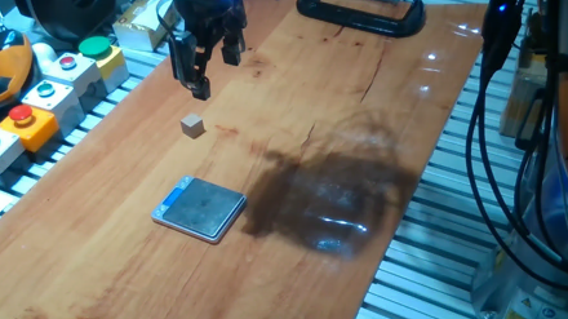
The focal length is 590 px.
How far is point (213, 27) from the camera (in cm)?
77.5
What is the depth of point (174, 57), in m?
0.750
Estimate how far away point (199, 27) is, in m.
0.747
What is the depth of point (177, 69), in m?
0.763
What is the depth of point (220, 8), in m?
0.733
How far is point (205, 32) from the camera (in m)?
0.762
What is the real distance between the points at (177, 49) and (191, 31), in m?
0.033
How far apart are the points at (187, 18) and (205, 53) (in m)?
0.051
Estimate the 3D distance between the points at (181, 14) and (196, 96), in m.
0.112
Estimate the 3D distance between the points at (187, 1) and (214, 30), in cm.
5.6
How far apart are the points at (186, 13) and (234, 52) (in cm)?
13.2
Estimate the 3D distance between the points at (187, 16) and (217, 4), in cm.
4.1
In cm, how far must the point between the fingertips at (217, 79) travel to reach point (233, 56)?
4.5
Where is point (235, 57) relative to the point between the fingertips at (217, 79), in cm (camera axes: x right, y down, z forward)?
2.4, -3.5, 1.4
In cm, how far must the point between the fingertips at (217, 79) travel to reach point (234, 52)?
4.8
